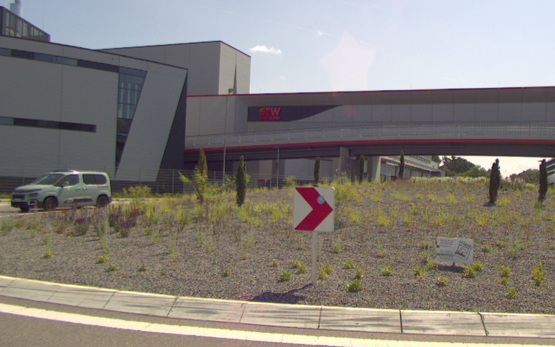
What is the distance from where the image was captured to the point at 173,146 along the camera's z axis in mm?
57639

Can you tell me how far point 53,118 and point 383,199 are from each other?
1762 inches

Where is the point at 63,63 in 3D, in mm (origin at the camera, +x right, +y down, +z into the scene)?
(-20681, -10257, 50789)

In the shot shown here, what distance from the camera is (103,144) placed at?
52.8m

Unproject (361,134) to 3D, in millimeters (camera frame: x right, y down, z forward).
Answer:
(8576, -3855, 50617)

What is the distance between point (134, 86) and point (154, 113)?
11.2ft

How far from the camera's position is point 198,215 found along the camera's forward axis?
11525 mm

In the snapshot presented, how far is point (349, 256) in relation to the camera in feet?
23.4

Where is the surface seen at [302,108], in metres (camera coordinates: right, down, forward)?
(3.45, -8.22, 66.67)

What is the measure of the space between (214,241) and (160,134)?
4964 cm

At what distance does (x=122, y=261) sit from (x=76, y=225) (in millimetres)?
3991

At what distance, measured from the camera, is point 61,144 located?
50805 millimetres

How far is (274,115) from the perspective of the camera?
68.3 m

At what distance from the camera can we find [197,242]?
27.6ft

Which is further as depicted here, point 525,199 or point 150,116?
point 150,116

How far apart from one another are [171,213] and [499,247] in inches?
280

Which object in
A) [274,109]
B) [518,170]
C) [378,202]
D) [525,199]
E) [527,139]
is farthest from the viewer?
[274,109]

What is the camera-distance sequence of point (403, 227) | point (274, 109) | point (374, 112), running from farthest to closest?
point (274, 109) → point (374, 112) → point (403, 227)

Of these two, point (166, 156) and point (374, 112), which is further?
point (374, 112)

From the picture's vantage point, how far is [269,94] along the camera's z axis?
67.7 metres

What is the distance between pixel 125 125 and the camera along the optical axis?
5386cm

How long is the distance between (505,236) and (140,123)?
165ft

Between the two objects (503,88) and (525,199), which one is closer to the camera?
(525,199)
